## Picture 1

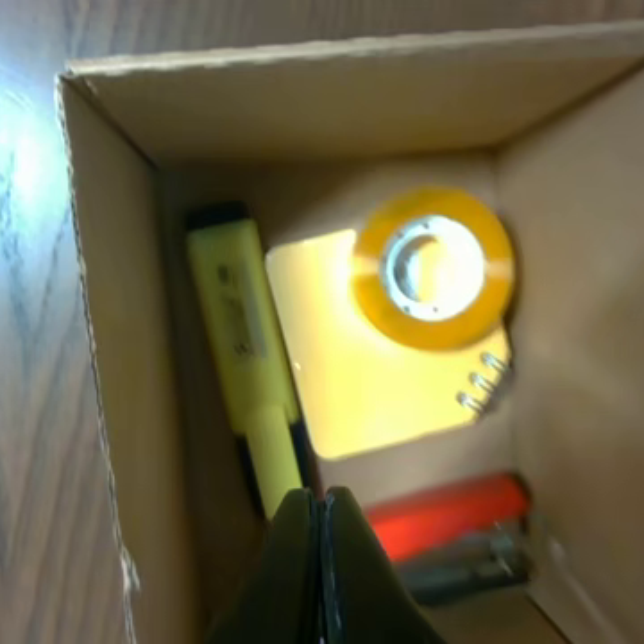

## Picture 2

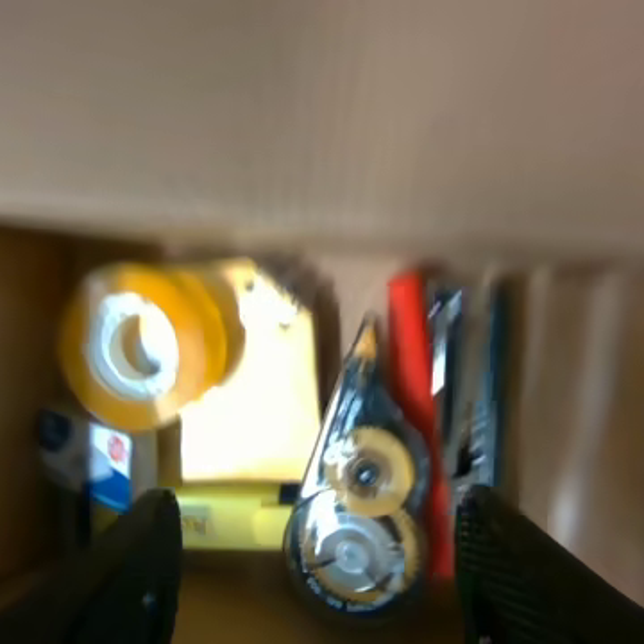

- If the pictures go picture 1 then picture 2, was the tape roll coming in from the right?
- Yes
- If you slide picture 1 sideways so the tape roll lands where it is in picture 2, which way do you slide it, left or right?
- Left
